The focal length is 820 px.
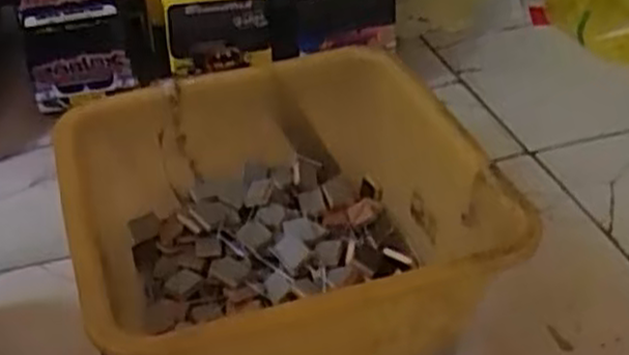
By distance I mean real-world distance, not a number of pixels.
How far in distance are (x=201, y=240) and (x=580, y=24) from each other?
0.48m

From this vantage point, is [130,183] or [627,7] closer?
[130,183]

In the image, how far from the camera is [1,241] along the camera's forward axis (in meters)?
0.68

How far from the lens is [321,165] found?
66.9 centimetres

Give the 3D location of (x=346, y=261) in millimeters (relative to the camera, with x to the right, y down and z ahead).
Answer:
(23, 60, 599)

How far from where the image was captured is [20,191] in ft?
2.40

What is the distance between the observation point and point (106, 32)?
2.607 ft

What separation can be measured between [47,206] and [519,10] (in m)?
0.58

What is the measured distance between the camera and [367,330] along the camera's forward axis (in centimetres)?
46.9

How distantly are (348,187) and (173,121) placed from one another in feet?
0.51

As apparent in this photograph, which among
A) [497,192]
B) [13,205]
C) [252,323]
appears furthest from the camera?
[13,205]

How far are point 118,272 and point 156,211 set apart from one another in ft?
0.19

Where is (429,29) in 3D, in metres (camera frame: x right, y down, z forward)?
(0.130, -0.167, 0.929)

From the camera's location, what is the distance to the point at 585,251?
63.2 centimetres

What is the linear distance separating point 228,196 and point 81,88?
21.4 centimetres

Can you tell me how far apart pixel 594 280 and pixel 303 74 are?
0.860 feet

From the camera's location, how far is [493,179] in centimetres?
51.2

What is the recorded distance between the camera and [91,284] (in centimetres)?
45.0

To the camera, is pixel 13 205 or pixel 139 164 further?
pixel 13 205

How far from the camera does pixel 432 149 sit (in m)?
0.57

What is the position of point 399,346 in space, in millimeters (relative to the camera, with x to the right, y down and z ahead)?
(52, 103, 513)

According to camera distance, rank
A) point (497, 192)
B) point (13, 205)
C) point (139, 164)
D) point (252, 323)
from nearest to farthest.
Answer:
point (252, 323)
point (497, 192)
point (139, 164)
point (13, 205)

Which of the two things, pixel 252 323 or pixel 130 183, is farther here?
pixel 130 183
